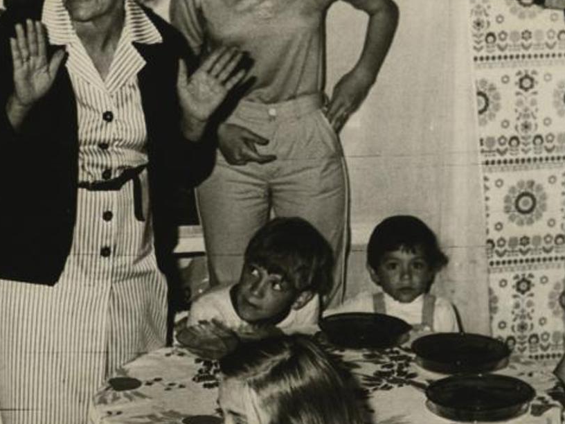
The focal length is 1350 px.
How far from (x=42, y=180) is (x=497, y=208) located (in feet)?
3.81

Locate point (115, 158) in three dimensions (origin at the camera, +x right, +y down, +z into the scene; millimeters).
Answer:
(-411, -132, 3308)

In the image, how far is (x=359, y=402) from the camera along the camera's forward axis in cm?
286

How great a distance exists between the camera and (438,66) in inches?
133

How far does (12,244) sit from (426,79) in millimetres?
1104

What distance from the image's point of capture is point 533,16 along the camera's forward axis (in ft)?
11.2

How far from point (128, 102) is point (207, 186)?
294mm

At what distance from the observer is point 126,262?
336 cm

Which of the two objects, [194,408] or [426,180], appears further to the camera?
[426,180]

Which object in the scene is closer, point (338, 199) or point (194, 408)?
point (194, 408)

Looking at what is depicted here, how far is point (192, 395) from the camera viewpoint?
292cm

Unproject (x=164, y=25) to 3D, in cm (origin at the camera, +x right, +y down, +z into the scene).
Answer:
(-29, -45, 330)

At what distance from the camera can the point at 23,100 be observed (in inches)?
127

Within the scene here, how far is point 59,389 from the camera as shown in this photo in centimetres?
333

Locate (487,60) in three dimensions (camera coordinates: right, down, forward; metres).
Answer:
(0.51, -0.38, 3.41)

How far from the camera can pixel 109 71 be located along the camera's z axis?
130 inches

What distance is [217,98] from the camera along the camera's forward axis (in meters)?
3.34

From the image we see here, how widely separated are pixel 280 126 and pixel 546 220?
751mm

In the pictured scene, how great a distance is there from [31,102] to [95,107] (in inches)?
6.1

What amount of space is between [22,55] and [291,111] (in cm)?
68
